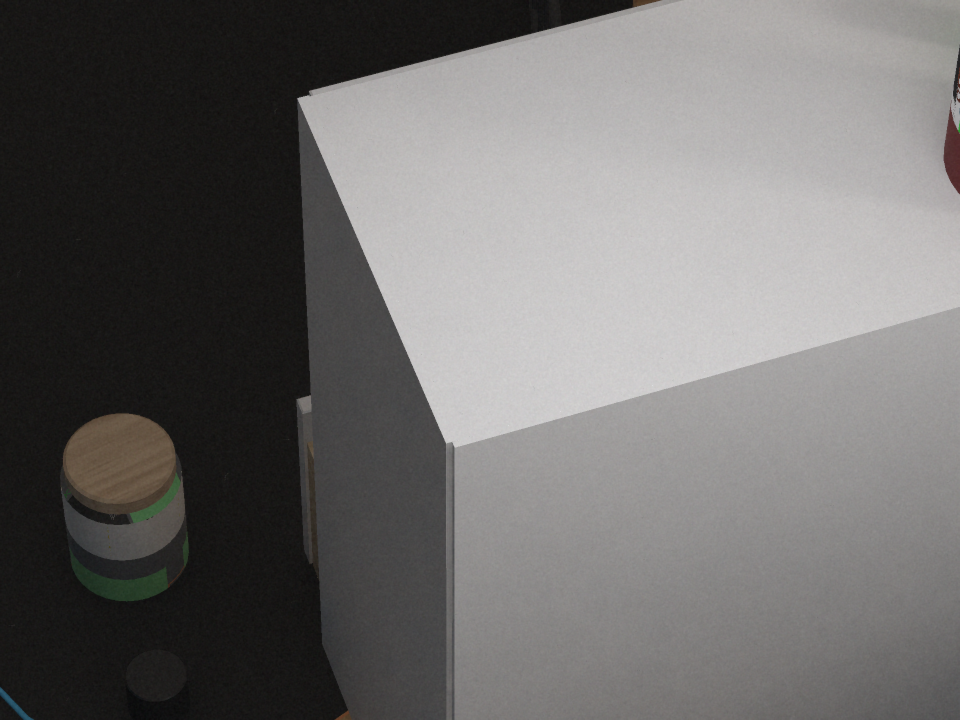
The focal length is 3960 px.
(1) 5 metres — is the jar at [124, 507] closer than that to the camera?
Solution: yes
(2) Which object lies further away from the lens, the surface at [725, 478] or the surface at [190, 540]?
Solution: the surface at [190, 540]
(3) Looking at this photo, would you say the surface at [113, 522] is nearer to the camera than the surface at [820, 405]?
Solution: no
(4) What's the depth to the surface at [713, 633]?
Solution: around 2.16 metres
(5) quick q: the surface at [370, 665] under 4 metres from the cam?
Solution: yes
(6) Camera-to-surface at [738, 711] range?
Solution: around 2.24 metres
